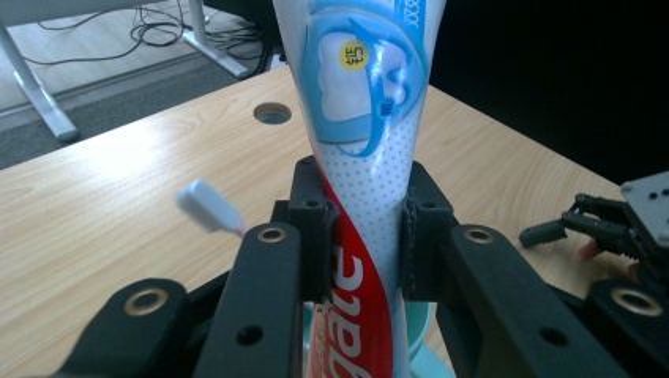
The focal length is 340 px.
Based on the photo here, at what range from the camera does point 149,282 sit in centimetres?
6.4

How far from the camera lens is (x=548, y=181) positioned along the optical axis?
0.426 meters

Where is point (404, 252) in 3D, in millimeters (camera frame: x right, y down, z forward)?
(18, 16, 87)

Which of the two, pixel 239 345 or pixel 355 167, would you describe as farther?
pixel 355 167

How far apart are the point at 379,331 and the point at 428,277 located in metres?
0.020

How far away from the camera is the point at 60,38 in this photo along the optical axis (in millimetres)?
1490

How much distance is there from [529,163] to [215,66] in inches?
57.93

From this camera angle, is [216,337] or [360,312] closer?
[216,337]

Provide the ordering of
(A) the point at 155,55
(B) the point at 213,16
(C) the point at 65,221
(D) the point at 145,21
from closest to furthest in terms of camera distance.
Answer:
(C) the point at 65,221 → (A) the point at 155,55 → (D) the point at 145,21 → (B) the point at 213,16

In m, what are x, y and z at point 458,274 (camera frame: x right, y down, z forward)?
(0.026, 0.018, 0.071)

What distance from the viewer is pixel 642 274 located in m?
0.263

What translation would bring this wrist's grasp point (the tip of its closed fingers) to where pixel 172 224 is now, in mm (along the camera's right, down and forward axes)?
(-155, 26, 195)

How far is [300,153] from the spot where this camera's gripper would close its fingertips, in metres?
0.289

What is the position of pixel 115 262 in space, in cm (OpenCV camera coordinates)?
(-17.7, 6.0, 27.6)

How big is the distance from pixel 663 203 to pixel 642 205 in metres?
0.010

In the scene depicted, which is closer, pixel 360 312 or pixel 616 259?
pixel 360 312

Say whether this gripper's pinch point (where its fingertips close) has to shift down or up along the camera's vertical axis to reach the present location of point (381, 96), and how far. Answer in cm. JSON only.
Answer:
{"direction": "up", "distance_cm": 2.8}

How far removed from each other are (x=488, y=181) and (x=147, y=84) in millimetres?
1446

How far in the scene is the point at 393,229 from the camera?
88mm

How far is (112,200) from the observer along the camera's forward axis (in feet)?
1.033

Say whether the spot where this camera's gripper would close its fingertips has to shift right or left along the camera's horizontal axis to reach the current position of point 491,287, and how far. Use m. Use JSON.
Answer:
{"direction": "right", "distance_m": 0.018}

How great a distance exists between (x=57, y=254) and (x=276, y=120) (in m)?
0.268

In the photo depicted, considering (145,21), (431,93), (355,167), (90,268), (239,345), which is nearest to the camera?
(239,345)

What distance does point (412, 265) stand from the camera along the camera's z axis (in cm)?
8.4

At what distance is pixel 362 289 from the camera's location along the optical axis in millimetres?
88

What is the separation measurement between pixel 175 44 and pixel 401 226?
1.828 metres

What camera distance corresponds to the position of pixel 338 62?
0.256 ft
